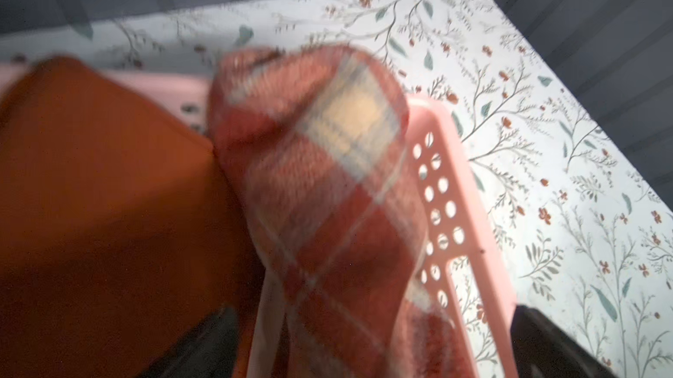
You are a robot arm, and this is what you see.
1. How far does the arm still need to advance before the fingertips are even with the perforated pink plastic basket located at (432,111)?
Still 116 mm.
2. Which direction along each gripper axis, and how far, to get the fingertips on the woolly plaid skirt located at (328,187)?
The hand-frame displacement from the fingertips to the woolly plaid skirt located at (328,187) is 16 mm left, 27 mm up and 35 mm forward.
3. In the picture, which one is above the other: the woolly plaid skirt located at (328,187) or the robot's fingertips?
The woolly plaid skirt located at (328,187) appears above the robot's fingertips in the picture.
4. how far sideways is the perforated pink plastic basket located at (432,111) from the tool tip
40 mm right to line up with the perforated pink plastic basket located at (432,111).
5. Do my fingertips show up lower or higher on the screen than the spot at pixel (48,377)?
In the photo, the fingertips appear higher than the spot at pixel (48,377).
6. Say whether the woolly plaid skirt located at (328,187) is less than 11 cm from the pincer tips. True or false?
true
